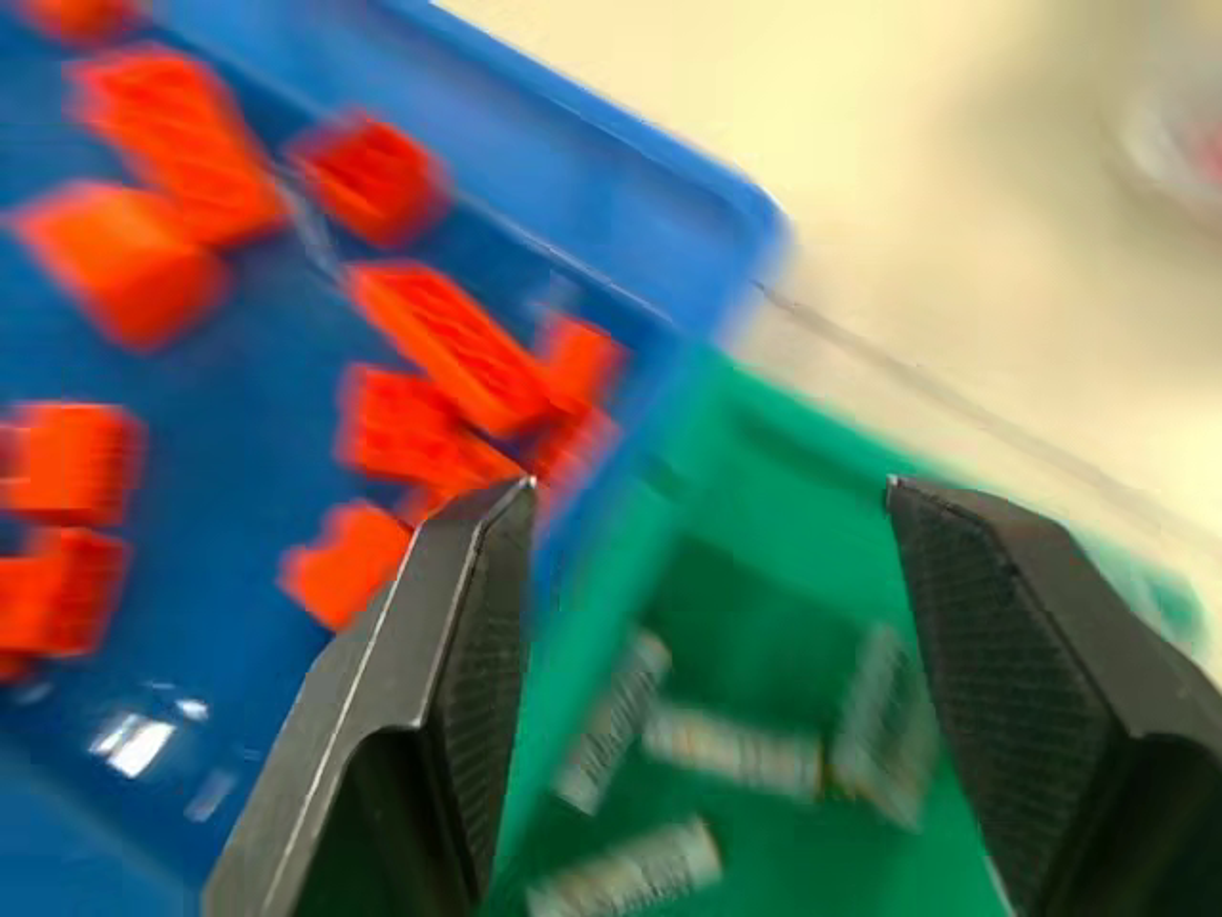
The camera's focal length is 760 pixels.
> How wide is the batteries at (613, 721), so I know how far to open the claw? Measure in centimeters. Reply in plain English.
The estimated width of the batteries at (613, 721) is 1.3 centimeters.
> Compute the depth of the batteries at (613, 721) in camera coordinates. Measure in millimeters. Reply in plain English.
From where the picture was taken, the batteries at (613, 721) is about 200 millimeters away.
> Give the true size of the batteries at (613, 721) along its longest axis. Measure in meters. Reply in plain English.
End to end, the batteries at (613, 721) spans about 0.048 meters.
